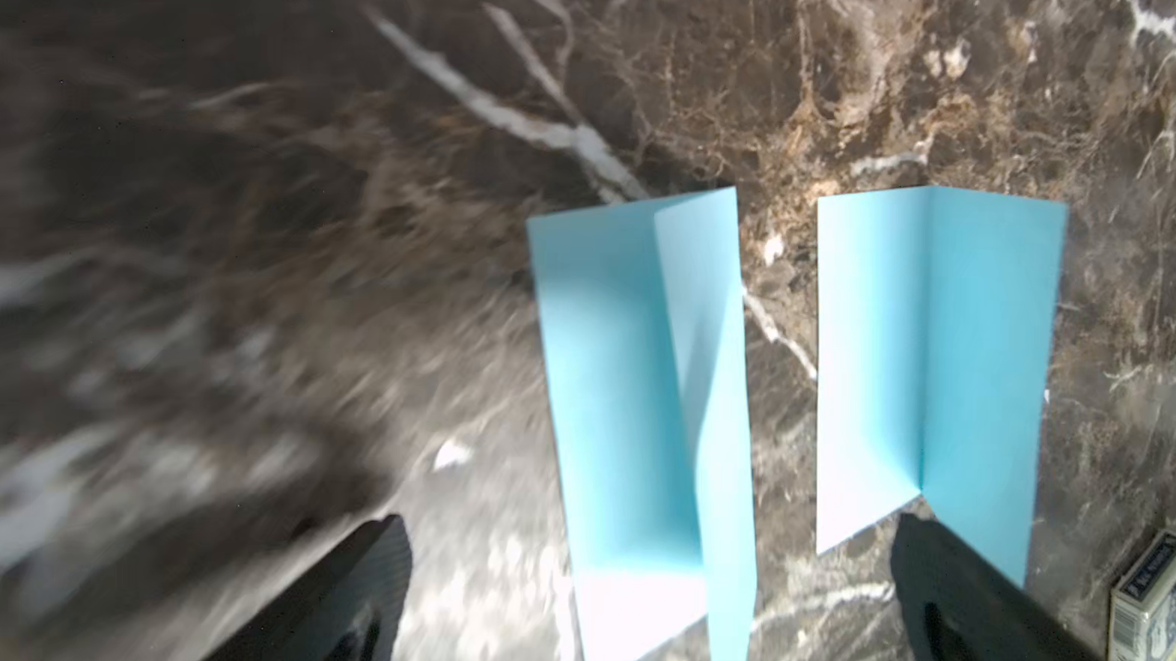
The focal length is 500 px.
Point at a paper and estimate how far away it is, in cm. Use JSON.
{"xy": [638, 266], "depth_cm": 13.1}
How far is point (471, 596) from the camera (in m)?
0.118
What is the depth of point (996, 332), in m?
0.159
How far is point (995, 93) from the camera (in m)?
0.208
